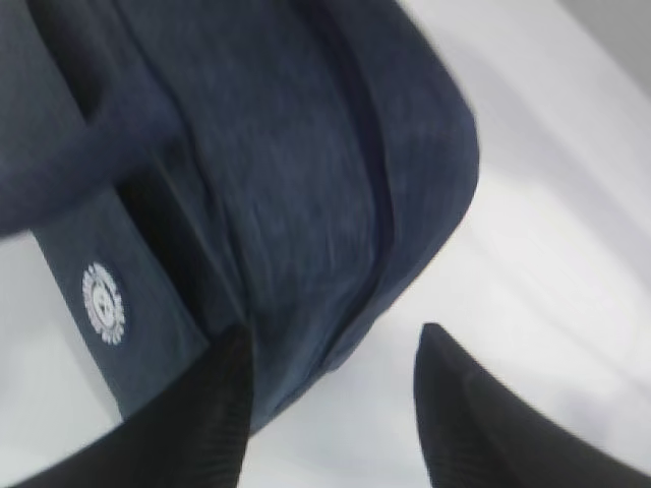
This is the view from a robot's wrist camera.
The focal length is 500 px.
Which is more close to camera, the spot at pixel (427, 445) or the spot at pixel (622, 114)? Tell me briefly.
Going with the spot at pixel (427, 445).
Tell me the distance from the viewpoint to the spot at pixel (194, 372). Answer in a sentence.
The camera is 9.4cm from the spot at pixel (194, 372).
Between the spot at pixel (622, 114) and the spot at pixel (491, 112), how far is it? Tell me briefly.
Around 21.3cm.
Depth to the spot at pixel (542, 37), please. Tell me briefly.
Somewhere near 54.3cm.
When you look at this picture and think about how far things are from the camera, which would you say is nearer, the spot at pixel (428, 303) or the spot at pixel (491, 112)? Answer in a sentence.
The spot at pixel (428, 303) sits closer.
